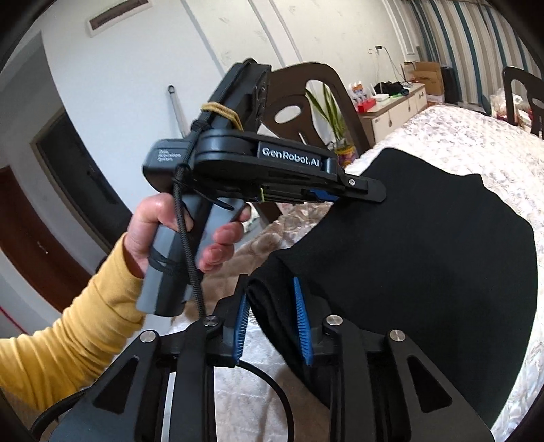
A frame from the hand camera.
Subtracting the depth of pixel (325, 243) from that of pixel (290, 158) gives -4.9 cm.
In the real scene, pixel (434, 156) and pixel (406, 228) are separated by 18.0 cm, point to point.
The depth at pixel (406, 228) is 14.0 cm.
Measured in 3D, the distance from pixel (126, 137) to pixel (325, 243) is 124.5 cm.
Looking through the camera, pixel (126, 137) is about 89.9 cm away.
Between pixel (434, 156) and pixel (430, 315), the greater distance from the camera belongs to pixel (434, 156).
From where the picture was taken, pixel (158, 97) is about 89.3 cm away.
